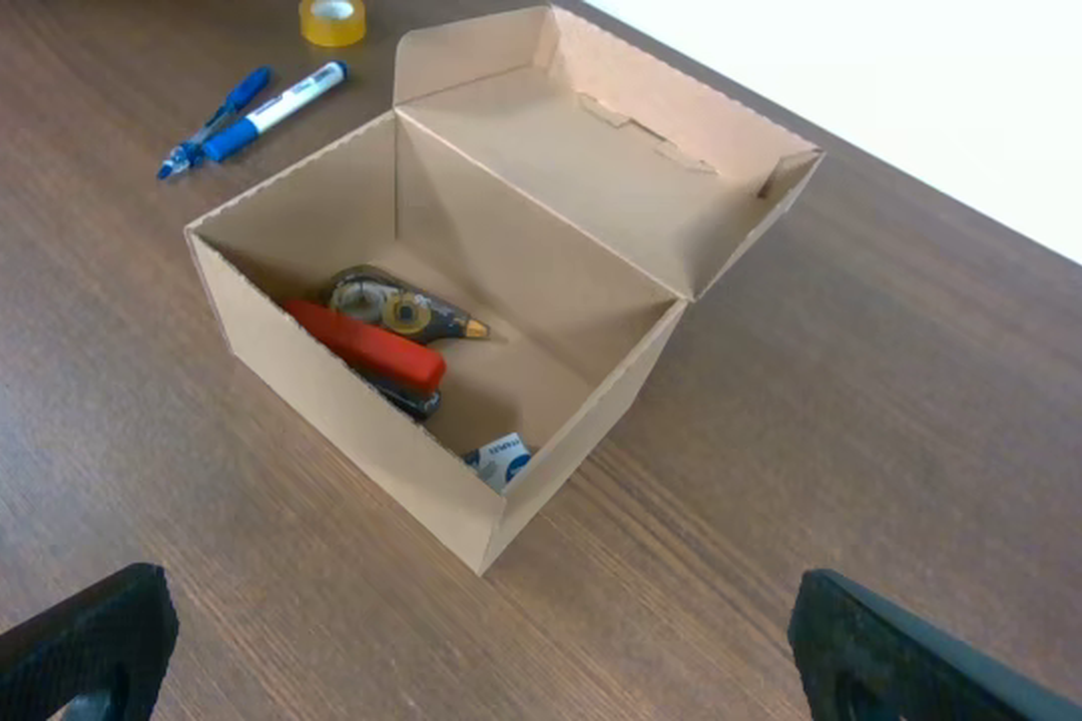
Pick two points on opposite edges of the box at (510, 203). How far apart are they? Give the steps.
Actual size ≈ 29.2 cm
Edge pixels: (313, 424), (645, 54)
Apparent size = √((645 - 313)² + (424 - 54)²) = 497 px
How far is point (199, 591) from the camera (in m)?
0.302
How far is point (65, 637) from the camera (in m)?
0.071
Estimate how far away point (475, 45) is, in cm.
38.2
